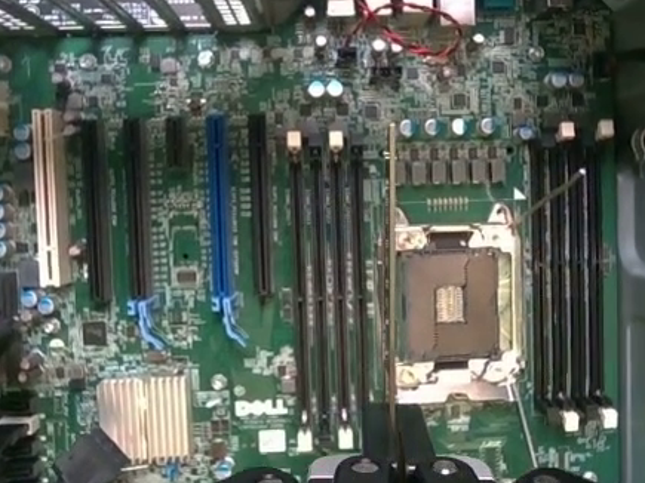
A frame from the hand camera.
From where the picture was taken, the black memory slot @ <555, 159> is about thirty centimetres away.
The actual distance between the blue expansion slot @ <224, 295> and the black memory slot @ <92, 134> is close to ten centimetres.
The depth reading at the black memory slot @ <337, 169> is thirty centimetres.
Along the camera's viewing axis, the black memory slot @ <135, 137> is twenty-nine centimetres out.
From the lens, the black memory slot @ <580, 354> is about thirty-one centimetres away.
